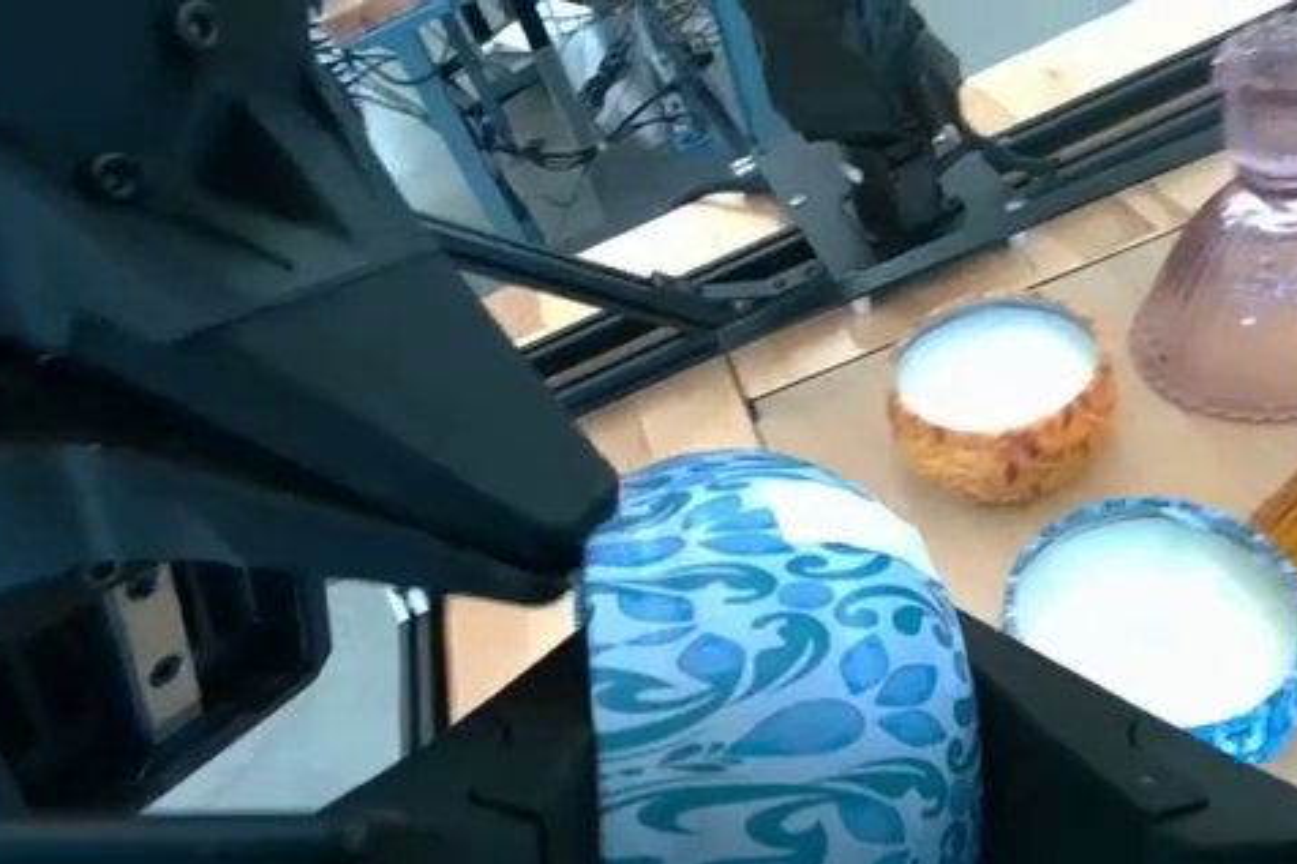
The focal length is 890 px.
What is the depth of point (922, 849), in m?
0.07
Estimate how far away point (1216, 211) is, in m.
0.24
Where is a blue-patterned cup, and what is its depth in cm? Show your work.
Position in the image: (780, 677)
Edges: (598, 732), (973, 703)
Apparent size = √((973 - 598)² + (732 - 703)²) = 376 px
Actual size ≈ 3.4 cm
Distance from the camera = focal length · actual size / apparent size = 890 · 3.4 / 376 = 8.0 cm
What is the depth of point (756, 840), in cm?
7.2
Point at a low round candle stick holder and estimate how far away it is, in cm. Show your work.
Position in the image: (1004, 380)
Edges: (889, 399), (1115, 399)
Apparent size = 1115 - 889 = 226 px
Actual size ≈ 5.9 cm
Distance from the camera = focal length · actual size / apparent size = 890 · 5.9 / 226 = 23.2 cm
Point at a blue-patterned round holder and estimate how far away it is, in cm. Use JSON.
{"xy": [1252, 734], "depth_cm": 16.7}
